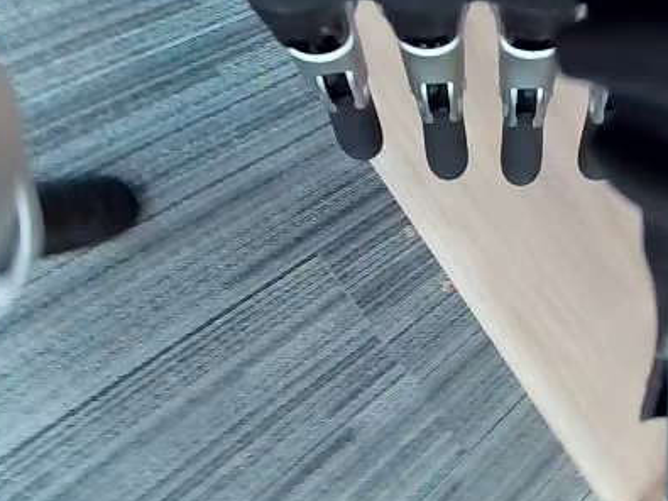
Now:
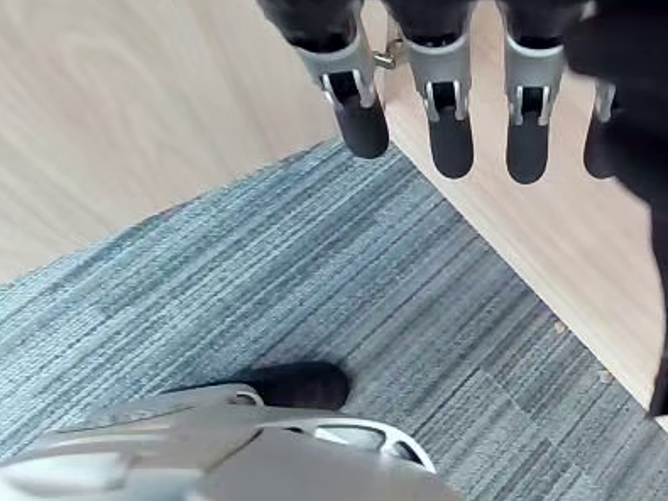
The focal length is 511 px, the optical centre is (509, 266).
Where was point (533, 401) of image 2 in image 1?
[369, 298]
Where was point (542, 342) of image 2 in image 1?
[388, 243]
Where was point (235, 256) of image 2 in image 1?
[33, 71]
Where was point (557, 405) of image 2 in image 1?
[393, 305]
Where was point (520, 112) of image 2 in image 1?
on the gripper
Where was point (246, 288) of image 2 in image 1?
[41, 111]
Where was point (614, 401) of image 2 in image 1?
[452, 312]
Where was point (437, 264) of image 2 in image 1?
[285, 138]
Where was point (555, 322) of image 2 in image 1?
[406, 225]
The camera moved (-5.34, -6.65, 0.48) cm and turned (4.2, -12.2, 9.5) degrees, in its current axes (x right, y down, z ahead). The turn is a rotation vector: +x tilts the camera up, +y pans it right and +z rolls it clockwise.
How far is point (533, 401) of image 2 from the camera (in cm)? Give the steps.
In image 1: (369, 298)
Lens distortion: small
Corrected for the turn = (369, 298) rotated by (-4.2, 12.2, -9.5) degrees = (490, 347)
Parallax in y = 347 − 401 = -54 px
Pixels from centre = 347 − 266 = 81 px
Depth = (focal length × move down − pixels from centre × move ahead) / parallax = (511 × (-6.65) − 81 × 0.48) / (-54) = (-3398.15 − 38.88) / (-54) = -3437.03 / (-54) = 63.6 cm
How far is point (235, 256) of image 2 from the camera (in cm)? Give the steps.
In image 1: (33, 71)
Lens distortion: small
Corrected for the turn = (33, 71) rotated by (-4.2, 12.2, -9.5) degrees = (193, 197)
Parallax in y = 197 − 256 = -59 px
Pixels from centre = 197 − 266 = -69 px
Depth = (focal length × move down − pixels from centre × move ahead) / parallax = (511 × (-6.65) − (-69) × 0.48) / (-59) = (-3398.15 − (-33.12)) / (-59) = -3365.03 / (-59) = 57.0 cm
